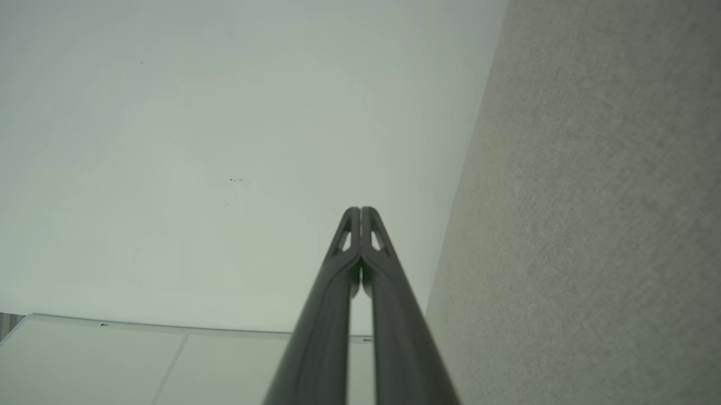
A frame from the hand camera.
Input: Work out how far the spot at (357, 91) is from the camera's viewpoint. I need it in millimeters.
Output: About 562 mm
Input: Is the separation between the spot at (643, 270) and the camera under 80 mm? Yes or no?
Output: No
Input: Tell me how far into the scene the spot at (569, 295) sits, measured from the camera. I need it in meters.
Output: About 0.173 m
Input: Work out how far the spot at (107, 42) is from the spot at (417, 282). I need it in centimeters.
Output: About 97.5 cm
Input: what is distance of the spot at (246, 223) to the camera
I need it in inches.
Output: About 29.7 in
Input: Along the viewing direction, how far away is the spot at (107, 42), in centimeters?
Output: About 50.0 cm
